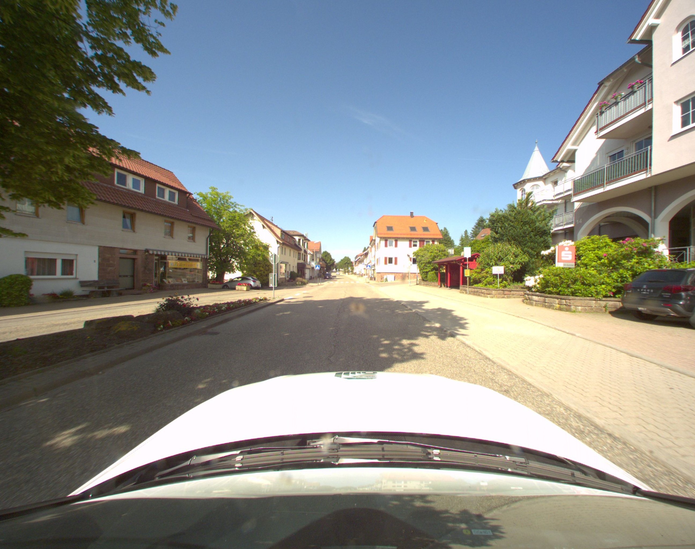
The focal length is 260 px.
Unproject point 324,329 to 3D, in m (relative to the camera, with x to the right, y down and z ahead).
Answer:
(-0.76, 1.55, 7.16)

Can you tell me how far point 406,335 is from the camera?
255 inches

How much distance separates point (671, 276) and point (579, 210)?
1111cm

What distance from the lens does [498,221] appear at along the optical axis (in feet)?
60.5

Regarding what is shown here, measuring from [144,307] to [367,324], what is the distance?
10821 mm

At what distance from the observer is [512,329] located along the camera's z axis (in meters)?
7.07

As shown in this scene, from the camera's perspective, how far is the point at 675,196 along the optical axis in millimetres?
11223

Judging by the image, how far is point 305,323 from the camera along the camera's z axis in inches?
317

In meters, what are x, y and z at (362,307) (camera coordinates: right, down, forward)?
(0.48, 1.55, 11.97)

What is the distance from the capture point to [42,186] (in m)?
4.10

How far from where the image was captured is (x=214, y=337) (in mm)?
6336

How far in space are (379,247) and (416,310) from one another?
34.4 meters

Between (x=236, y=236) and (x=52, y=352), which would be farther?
(x=236, y=236)

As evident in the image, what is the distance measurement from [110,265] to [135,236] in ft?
8.04

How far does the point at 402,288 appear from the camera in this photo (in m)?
25.0

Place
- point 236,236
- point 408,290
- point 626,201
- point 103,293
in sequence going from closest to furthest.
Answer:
point 626,201 → point 103,293 → point 408,290 → point 236,236

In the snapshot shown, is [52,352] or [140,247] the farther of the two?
[140,247]

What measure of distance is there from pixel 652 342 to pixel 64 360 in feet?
36.6

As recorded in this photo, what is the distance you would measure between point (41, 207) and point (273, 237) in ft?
107

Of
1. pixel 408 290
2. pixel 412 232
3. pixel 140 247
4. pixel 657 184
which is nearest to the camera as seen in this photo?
pixel 657 184

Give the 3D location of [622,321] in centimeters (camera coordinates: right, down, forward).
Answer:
(811, 143, 781)

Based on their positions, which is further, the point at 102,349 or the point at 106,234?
the point at 106,234

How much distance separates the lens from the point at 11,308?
10.8 metres
